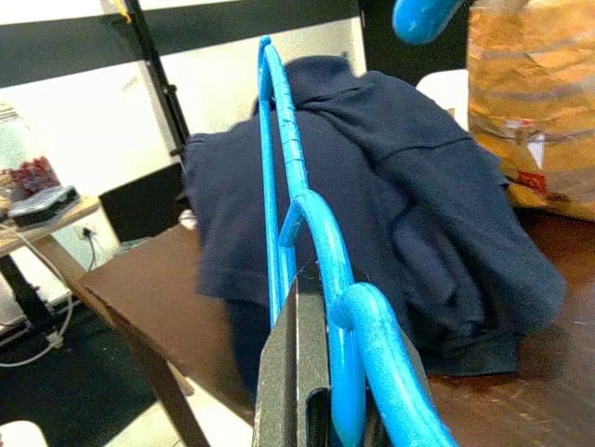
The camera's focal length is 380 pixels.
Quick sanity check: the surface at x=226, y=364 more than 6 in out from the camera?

yes

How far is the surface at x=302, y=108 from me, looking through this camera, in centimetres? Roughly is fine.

About 32 cm from the camera.

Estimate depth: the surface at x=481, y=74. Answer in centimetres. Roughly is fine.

I'd estimate 39 cm.

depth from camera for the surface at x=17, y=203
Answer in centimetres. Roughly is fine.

About 94 cm.

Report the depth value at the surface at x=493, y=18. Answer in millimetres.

It's about 356 mm away.

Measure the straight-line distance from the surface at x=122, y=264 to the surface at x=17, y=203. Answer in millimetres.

I get 616 mm.

